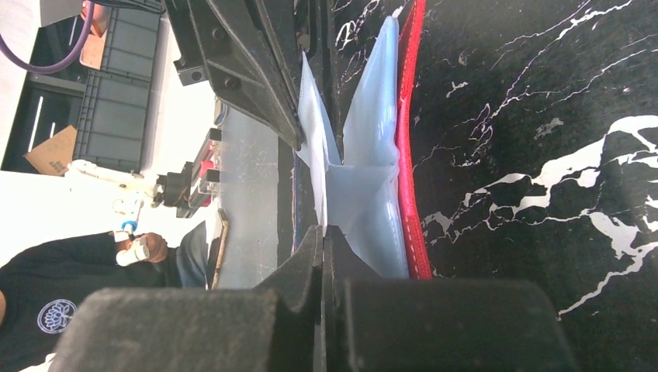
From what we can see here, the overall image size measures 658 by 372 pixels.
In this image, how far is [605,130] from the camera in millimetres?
134

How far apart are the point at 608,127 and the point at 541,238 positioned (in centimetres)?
5.3

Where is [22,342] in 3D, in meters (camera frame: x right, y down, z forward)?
(-0.842, 0.420, 0.916)

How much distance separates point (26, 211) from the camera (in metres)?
1.822

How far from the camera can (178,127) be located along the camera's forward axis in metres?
2.277

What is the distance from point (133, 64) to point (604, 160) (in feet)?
8.757

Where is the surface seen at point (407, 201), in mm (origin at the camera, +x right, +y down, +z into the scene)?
(31, 5, 133)

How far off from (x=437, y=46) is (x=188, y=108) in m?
2.411

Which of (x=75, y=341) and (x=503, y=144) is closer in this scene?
(x=75, y=341)

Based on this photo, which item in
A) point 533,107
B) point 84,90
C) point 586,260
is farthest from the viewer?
point 84,90

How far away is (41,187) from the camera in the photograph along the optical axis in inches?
74.81

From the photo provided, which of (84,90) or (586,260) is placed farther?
(84,90)

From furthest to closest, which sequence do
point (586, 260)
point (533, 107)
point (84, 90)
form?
point (84, 90)
point (533, 107)
point (586, 260)

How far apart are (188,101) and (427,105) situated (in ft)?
8.010

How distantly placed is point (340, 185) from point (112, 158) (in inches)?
90.49

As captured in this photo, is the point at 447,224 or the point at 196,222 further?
the point at 196,222

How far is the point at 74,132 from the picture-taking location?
6.656 feet

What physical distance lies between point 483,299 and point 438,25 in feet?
0.751

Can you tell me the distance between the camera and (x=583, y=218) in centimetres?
13.7

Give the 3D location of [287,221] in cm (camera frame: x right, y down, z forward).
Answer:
(-5.0, 3.8, 40.4)

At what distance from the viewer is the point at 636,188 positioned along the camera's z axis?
12.3 cm

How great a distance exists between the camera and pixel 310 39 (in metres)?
0.409

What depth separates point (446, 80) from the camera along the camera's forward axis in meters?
0.211
